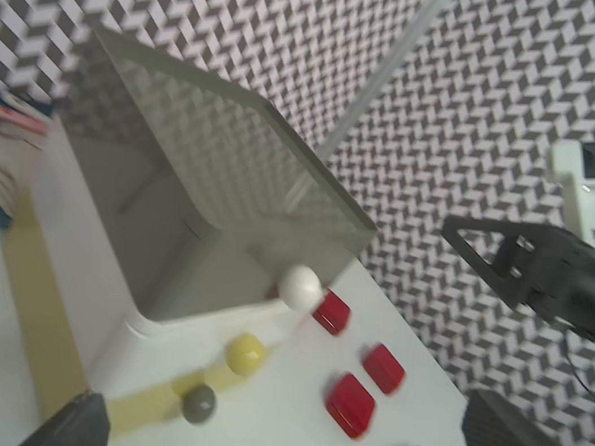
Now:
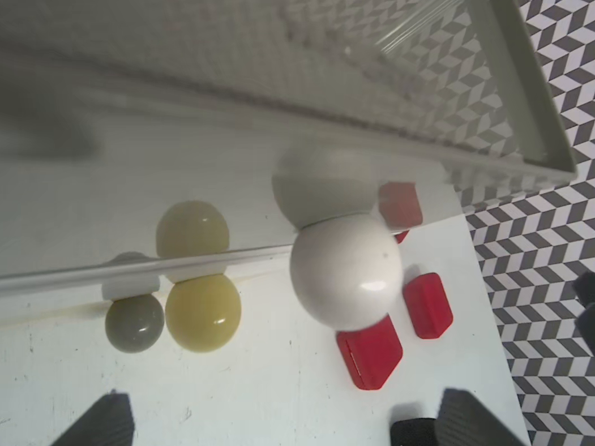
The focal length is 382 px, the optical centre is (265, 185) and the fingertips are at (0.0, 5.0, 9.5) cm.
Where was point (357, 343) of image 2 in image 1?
[339, 402]
